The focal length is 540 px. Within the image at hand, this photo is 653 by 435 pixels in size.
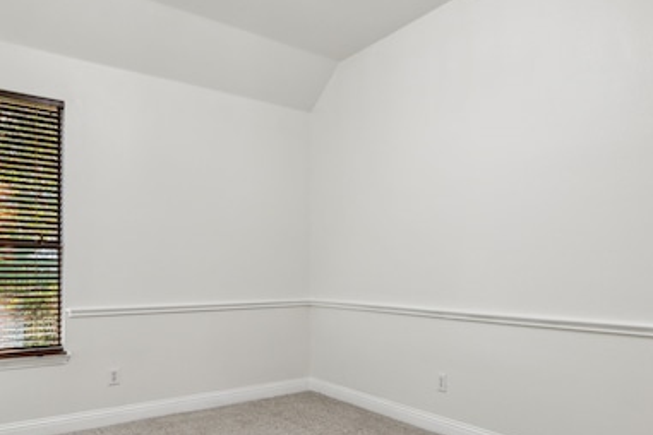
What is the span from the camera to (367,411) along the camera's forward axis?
13.1ft

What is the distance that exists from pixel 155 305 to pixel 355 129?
204cm

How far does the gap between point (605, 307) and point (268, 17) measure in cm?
286

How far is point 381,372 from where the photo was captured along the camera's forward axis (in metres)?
3.97

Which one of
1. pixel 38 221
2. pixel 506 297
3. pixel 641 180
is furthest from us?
pixel 38 221

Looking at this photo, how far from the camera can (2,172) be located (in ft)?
11.7

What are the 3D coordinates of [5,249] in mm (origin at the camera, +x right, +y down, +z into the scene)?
(-2002, 210, 3520)

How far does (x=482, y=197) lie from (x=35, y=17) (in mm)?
2941

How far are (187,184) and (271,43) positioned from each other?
4.07 ft

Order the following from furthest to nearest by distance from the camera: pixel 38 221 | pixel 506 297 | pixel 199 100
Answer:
pixel 199 100 → pixel 38 221 → pixel 506 297

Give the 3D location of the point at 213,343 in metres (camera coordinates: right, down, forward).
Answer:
(-0.88, 1.00, 4.26)

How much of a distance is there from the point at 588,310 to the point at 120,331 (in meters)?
3.04

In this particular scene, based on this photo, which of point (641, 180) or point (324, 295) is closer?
point (641, 180)

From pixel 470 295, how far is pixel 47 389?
2807mm

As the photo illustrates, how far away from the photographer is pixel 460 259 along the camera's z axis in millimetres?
3392

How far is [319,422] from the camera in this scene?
373 centimetres

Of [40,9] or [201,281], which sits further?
[201,281]

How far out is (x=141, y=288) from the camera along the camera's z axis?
3963mm

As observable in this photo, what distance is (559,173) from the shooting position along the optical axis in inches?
112

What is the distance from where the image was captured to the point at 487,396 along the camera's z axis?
3131mm

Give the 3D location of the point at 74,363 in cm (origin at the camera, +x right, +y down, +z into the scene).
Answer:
(-169, 99, 368)

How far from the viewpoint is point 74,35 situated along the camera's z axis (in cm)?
370

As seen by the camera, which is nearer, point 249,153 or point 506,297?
point 506,297
